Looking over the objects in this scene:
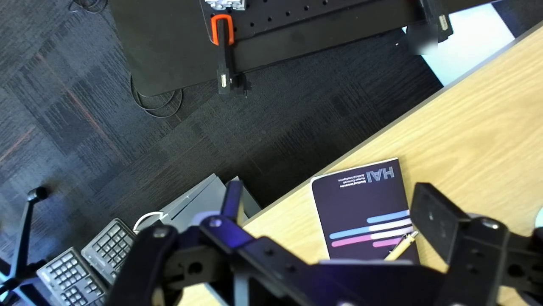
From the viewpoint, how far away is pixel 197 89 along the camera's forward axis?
1.313 meters

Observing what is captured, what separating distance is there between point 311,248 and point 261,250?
0.453 meters

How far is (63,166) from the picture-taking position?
148.3 centimetres

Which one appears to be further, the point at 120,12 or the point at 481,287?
the point at 120,12

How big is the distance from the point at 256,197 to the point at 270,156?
0.202 metres

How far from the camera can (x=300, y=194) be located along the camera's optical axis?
499mm

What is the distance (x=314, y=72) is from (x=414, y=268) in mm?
1203

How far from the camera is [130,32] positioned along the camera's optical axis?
0.486 m

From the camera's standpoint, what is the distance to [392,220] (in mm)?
482

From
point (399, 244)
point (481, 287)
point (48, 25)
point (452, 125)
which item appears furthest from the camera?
point (48, 25)

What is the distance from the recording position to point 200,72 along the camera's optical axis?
0.487 metres

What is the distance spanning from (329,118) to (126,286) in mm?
1232

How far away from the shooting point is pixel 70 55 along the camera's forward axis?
4.454 feet

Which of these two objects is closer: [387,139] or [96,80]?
[387,139]

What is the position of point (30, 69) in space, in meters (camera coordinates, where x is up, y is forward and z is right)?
(0.381, 1.397, -1.082)

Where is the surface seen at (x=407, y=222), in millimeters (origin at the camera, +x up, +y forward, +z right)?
(-105, 481, 208)

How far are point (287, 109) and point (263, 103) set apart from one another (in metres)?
0.104

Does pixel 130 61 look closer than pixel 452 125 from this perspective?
No

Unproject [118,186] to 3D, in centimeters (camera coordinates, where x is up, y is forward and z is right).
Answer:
(-15.2, 147.1, -72.5)

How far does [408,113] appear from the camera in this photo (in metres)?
0.468

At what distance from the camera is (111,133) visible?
1.413m

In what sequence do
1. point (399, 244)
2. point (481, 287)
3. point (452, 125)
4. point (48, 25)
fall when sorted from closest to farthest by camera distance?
point (481, 287)
point (452, 125)
point (399, 244)
point (48, 25)

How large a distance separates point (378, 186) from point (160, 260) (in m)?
0.427
